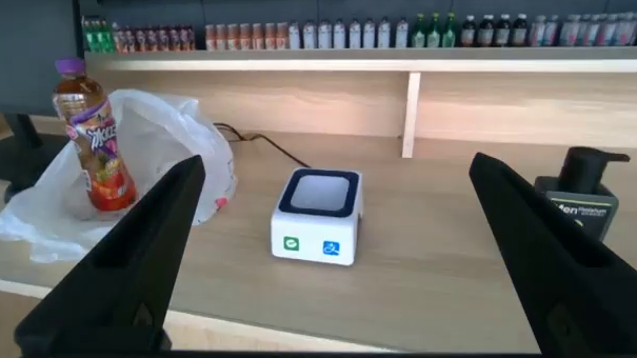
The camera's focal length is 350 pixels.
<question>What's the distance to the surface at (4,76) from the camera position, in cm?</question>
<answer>60.8 cm</answer>
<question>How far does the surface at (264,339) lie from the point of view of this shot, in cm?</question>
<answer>32.2 cm</answer>
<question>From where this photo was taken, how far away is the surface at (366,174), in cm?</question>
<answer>57.8 cm</answer>
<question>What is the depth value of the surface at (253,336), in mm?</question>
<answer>324 mm</answer>
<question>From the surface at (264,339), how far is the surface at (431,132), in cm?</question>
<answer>52.2 cm</answer>
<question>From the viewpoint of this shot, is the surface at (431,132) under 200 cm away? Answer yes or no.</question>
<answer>Yes</answer>
